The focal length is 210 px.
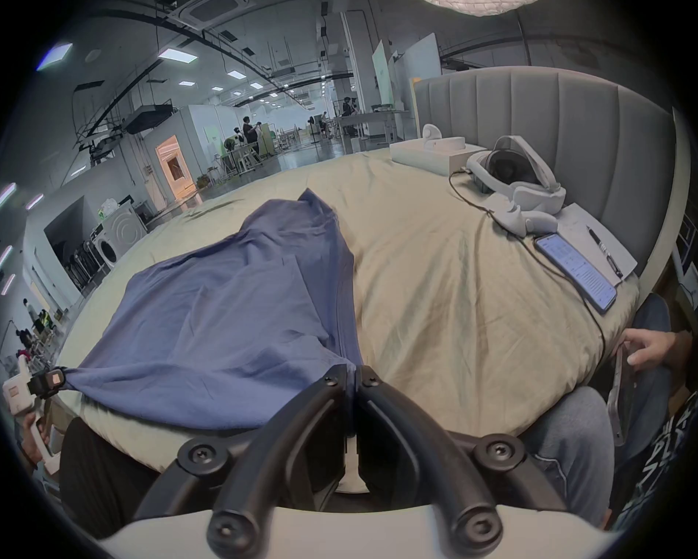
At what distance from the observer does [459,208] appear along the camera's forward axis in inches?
13.56

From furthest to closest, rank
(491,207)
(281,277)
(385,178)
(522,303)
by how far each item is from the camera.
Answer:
(385,178)
(491,207)
(281,277)
(522,303)

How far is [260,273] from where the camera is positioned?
0.923ft

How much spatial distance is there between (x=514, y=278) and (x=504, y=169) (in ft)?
1.080

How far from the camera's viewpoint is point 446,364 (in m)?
0.156

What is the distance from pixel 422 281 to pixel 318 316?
0.122 metres

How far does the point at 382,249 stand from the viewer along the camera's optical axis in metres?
0.288

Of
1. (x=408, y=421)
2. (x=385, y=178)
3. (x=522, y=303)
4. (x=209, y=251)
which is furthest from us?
(x=385, y=178)

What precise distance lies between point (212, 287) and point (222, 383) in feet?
0.618

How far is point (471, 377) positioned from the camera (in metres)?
0.142

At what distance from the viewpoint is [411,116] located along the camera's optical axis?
8.998 ft

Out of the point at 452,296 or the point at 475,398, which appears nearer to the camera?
the point at 475,398

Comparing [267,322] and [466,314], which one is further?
[267,322]

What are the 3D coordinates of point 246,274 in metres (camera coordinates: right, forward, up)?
(-0.153, 0.290, 0.008)

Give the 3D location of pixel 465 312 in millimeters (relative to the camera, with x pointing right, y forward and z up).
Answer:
(118, 189, -33)

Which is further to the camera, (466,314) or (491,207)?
(491,207)

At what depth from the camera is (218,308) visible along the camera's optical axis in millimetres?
243

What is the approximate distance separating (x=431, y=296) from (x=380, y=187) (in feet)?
1.173

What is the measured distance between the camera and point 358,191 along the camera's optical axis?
47.5cm

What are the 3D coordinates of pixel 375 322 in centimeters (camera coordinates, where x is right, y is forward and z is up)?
(2.6, 20.3, -4.2)

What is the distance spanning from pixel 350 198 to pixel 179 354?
0.436 meters

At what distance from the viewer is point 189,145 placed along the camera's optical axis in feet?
14.503

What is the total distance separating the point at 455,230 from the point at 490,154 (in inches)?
10.19
